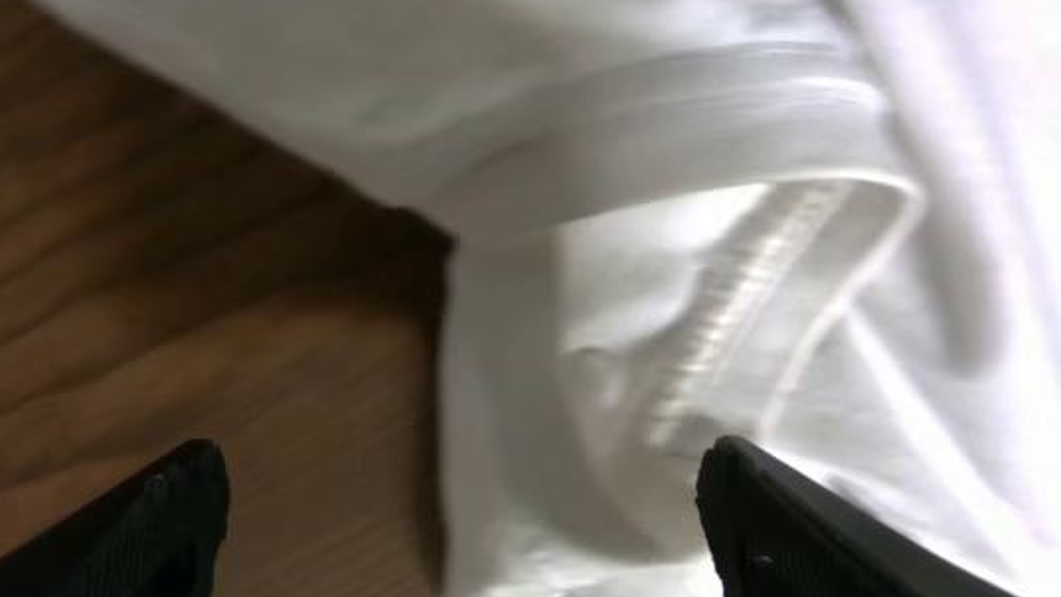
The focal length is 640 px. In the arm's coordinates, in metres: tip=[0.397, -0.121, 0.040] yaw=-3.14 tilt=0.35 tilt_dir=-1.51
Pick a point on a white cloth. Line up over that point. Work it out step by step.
White cloth: pixel (560, 58)
Going straight down, the gripper lands at: (463, 405)
Offset right in the picture ≈ 0.015 m
Offset up in the picture ≈ 0.063 m
Picture right, in the arm's axes = (cos(yaw), sin(yaw)) = (cos(-3.14), sin(-3.14)) = (-1.000, -0.002)
Picture up, in the arm's axes = (-sin(yaw), cos(yaw)) = (0.002, -1.000)
Move = offset right × picture right + offset up × picture up = 0.015 × (-1.000, -0.002) + 0.063 × (0.002, -1.000) = (-0.015, -0.063) m
New position = tip + move = (0.397, -0.121) + (-0.015, -0.063) = (0.382, -0.184) m
Length of the move = √((-0.015)² + (-0.063)²) = 0.065 m
Already lined up (within 0.02 m)? 0.065 ≥ 0.02, so no
